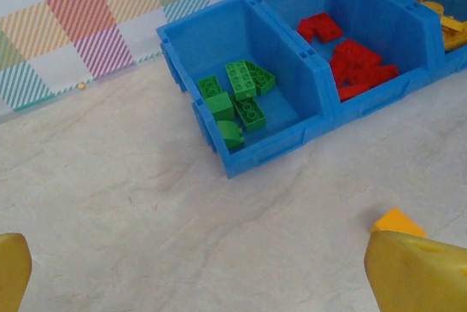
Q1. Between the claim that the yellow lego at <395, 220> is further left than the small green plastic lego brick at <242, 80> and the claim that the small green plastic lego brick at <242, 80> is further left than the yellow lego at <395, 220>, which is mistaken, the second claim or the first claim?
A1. the first claim

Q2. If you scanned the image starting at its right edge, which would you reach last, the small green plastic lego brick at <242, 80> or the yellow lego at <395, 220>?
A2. the small green plastic lego brick

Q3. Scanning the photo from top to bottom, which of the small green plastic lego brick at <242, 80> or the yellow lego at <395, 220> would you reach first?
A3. the small green plastic lego brick

